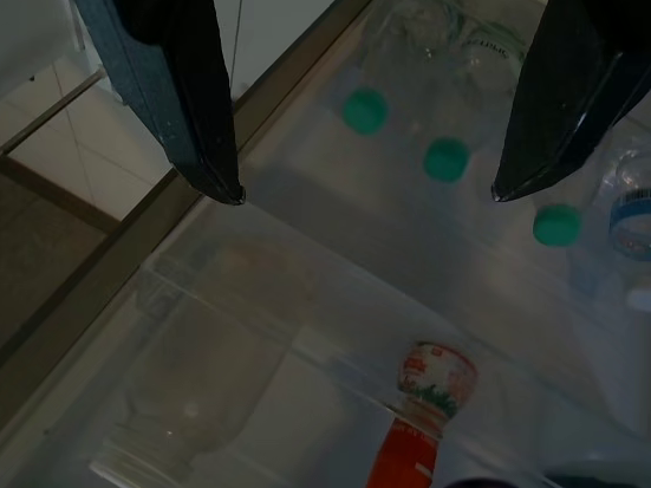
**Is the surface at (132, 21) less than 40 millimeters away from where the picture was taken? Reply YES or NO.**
NO

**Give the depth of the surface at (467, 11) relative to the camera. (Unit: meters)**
0.386 meters

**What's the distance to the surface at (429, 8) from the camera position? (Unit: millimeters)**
387 millimeters

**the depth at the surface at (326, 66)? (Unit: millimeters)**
357 millimeters

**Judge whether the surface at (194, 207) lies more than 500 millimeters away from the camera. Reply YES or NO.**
NO

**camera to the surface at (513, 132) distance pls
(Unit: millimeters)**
102 millimeters

